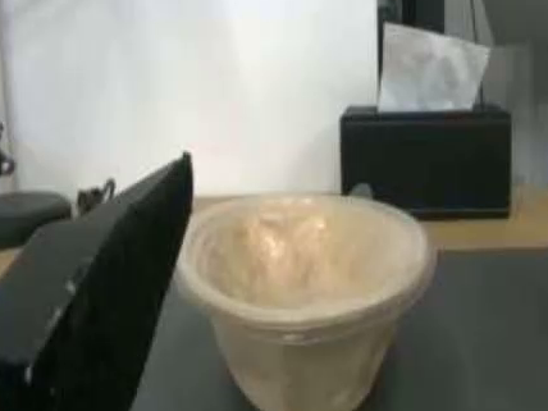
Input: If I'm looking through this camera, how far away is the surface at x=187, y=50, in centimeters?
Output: Around 89.1 centimeters.
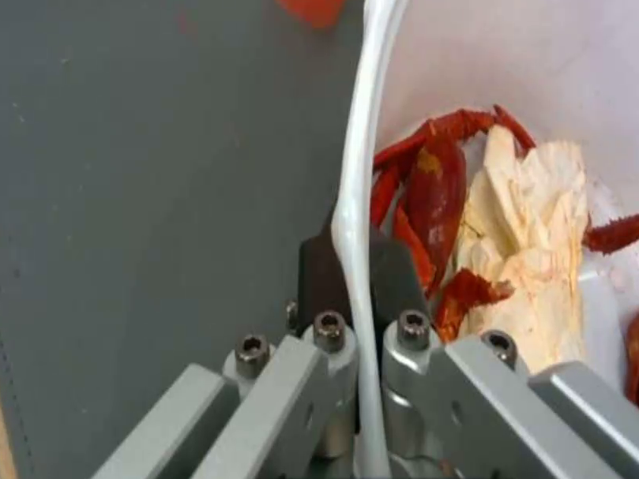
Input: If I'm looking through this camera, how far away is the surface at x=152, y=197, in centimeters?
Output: Around 19.7 centimeters.
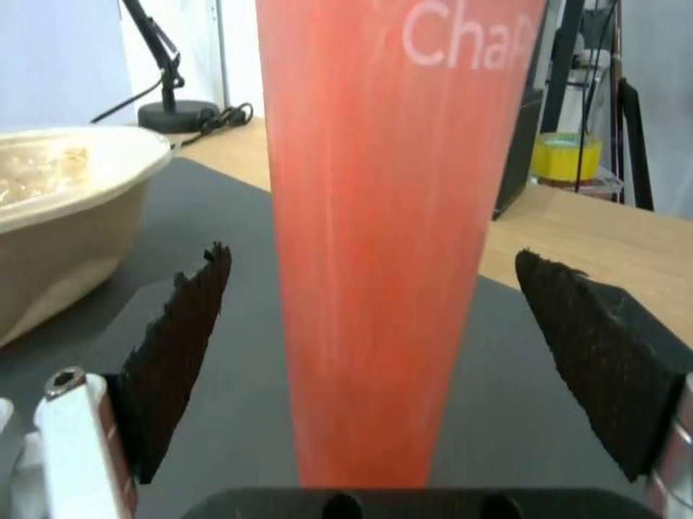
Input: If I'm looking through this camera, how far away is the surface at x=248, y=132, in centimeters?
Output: Around 65.0 centimeters.
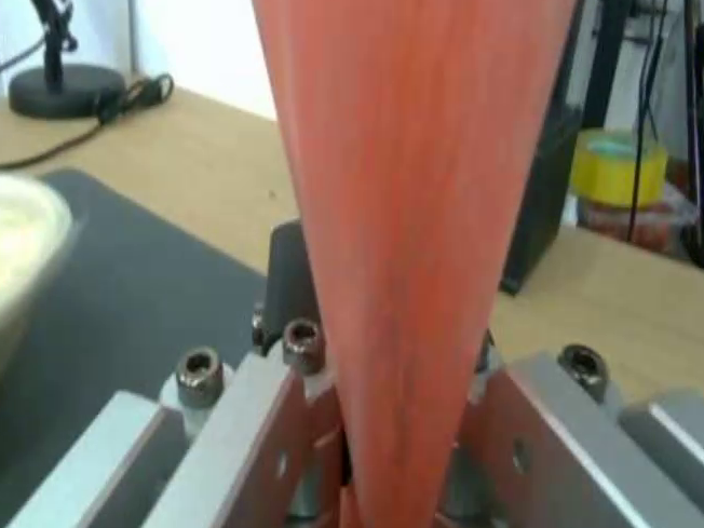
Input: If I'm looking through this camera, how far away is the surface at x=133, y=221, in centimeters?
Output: Around 44.1 centimeters.
